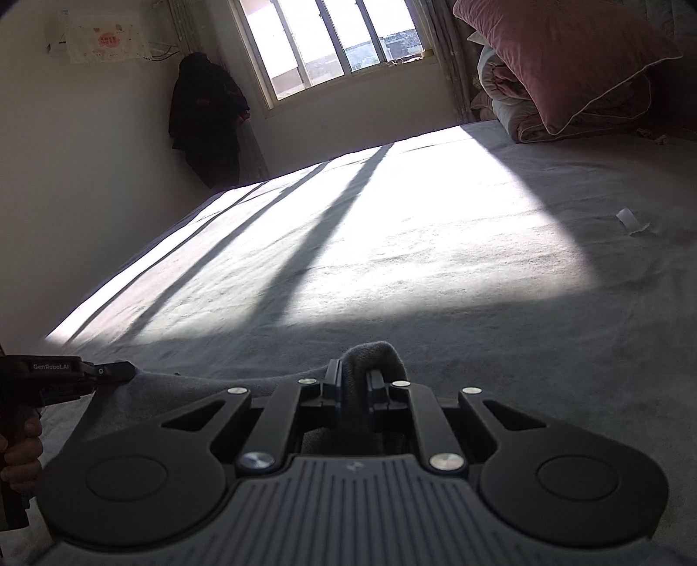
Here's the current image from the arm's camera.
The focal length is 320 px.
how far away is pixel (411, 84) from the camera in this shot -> 1.92 m
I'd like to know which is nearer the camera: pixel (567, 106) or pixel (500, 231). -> pixel (500, 231)
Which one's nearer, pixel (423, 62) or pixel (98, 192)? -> pixel (98, 192)
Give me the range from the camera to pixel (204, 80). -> 1.86 m
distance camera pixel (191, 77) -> 1.84 m
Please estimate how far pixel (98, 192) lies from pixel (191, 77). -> 1.15 m
